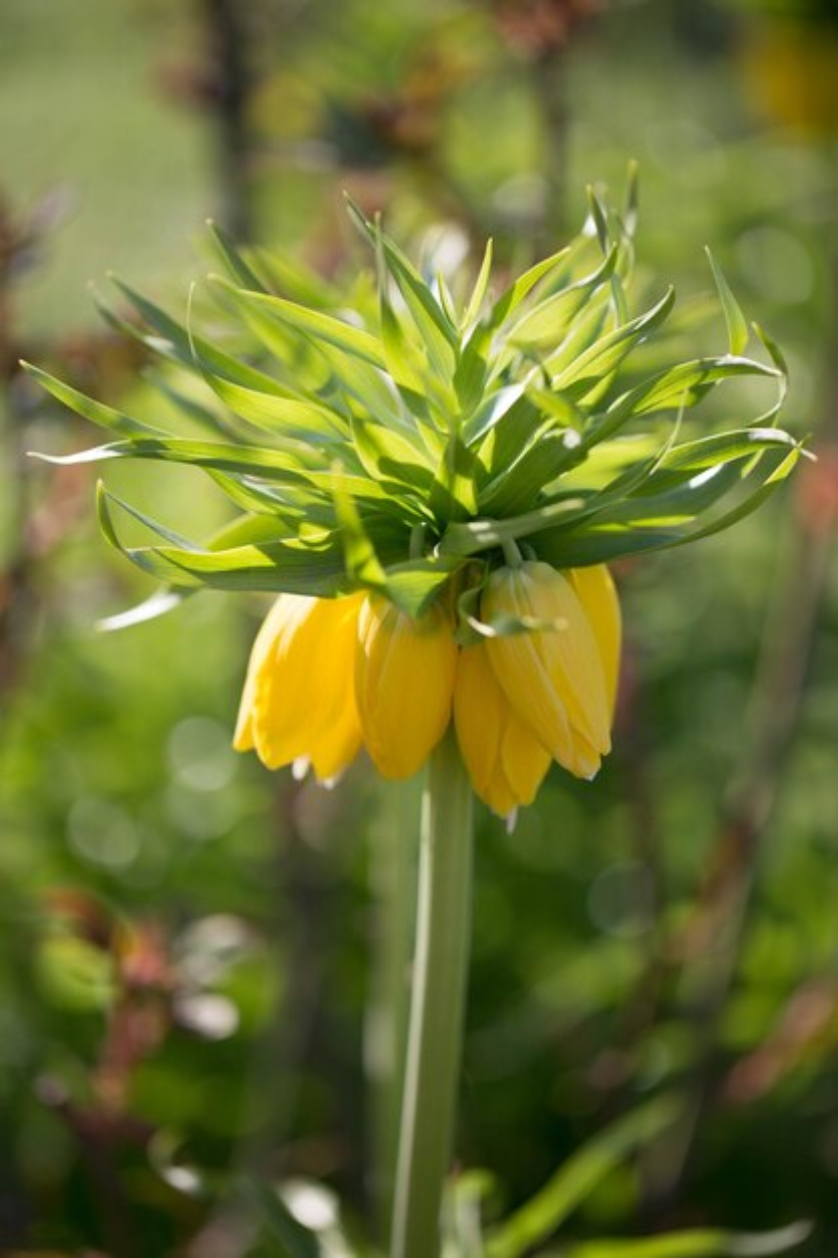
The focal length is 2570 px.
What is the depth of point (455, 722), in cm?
65.2
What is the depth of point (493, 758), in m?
0.64
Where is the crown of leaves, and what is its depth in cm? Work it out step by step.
Position in the image: (435, 421)
Edge pixels: (55, 457), (778, 402)
Size in the image = √((778 − 55)² + (457 − 402)²) = 725 px
True size ≈ 18.1 cm
Distance from the camera = focal length × true size ÷ size in the image = 2570 × 18.1 ÷ 725 = 64.2 cm
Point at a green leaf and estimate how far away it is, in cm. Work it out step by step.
Position in the image: (232, 561)
Edge pixels: (105, 537), (346, 579)
Size in the image = √((346 − 105)² + (579 − 537)²) = 245 px
True size ≈ 6.0 cm
Distance from the camera = focal length × true size ÷ size in the image = 2570 × 6.0 ÷ 245 = 62.9 cm
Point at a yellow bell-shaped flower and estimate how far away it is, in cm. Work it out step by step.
Position in the image: (557, 660)
Edge pixels: (529, 561), (589, 776)
Size in the image = √((589 − 529)² + (776 − 561)²) = 223 px
True size ≈ 5.5 cm
Distance from the camera = focal length × true size ÷ size in the image = 2570 × 5.5 ÷ 223 = 63.4 cm
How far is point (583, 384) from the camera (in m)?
0.63
